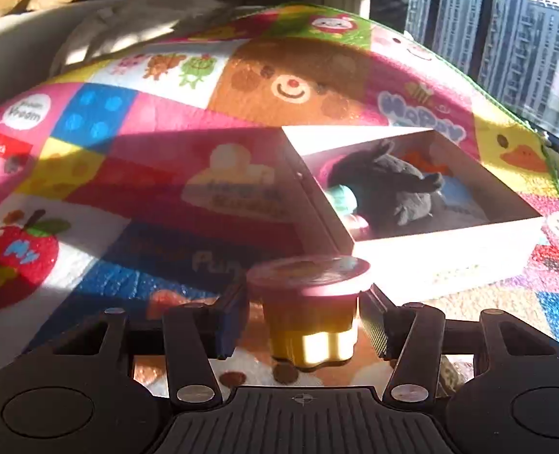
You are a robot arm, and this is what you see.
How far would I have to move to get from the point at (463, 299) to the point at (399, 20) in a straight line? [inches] 41.8 inches.
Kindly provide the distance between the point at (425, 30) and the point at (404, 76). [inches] 120.6 inches.
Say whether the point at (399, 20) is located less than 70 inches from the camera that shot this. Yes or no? Yes.
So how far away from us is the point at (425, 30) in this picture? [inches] 112.0 inches.
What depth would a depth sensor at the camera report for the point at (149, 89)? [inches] 17.0 inches.
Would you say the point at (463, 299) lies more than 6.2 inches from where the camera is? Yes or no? Yes.
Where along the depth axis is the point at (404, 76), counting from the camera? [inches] 19.7 inches.
